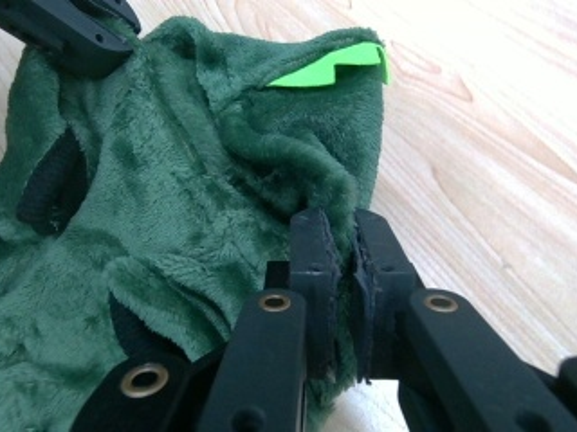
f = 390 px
[request] How far into the scene is the spot at pixel [412, 125], counting from the camera, in millimeters? Roughly is fine.
[reply] 208 millimeters
[request] Camera distance of the spot at pixel [280, 146], in millimeters? Roughly is fine.
[reply] 108 millimeters
[request] Quick one: the spot at pixel [287, 63] nearer the lens than the spot at pixel [87, 80]? (Y/N)
[reply] Y
[request] how far the spot at pixel [119, 35] from the spot at pixel [206, 278]
Measure in millimeters. Roughly is fine.
[reply] 95 millimeters
